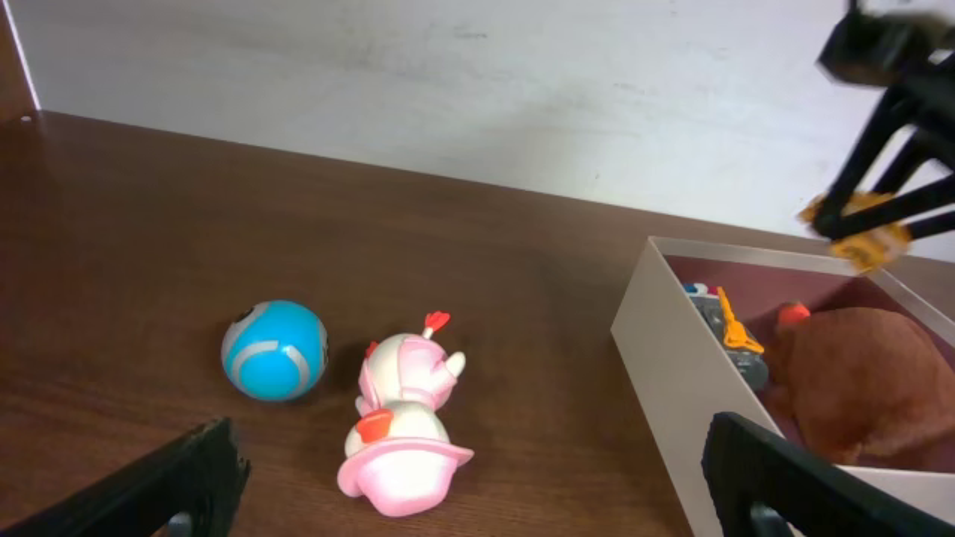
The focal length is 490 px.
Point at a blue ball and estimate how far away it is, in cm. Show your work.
Position in the image: (276, 336)
Endpoints: (273, 302), (273, 400)
Apparent size = 400 − 302 = 98 px
Physical size ≈ 5.5 cm
Depth = focal length × physical size / apparent size = 490 × 5.5 / 98 = 27.5 cm
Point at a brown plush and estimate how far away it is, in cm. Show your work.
Position in the image: (860, 372)
Endpoints: (859, 308), (859, 454)
Apparent size = 454 − 308 = 146 px
Physical size ≈ 9.6 cm
Depth = focal length × physical size / apparent size = 490 × 9.6 / 146 = 32.2 cm
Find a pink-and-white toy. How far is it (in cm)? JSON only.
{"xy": [403, 461], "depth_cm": 22.7}
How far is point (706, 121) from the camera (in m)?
0.575
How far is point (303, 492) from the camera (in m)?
0.252
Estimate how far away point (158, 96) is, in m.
0.586
